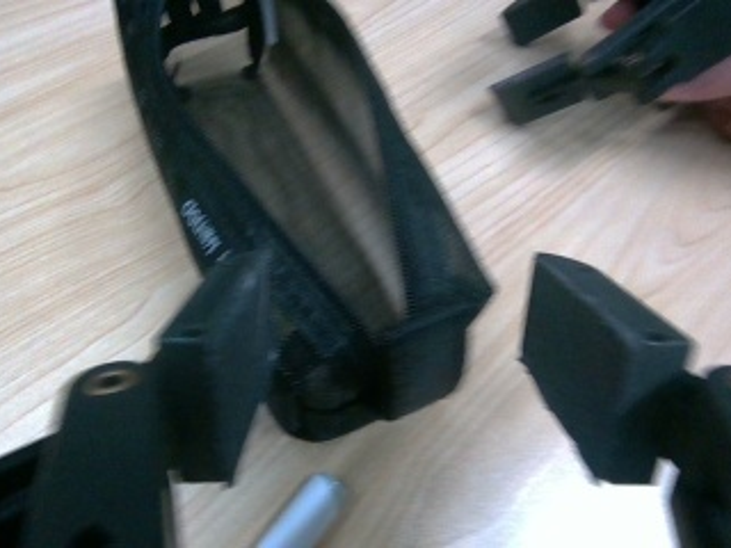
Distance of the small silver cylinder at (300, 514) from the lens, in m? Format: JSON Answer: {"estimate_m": 0.141}
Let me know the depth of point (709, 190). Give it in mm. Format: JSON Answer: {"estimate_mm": 242}
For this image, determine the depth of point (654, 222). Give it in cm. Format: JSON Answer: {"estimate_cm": 22.8}
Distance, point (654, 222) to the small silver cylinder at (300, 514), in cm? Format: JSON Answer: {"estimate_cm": 19.7}
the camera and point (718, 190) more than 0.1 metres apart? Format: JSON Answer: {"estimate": true}
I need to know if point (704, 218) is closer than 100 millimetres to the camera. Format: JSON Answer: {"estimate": false}
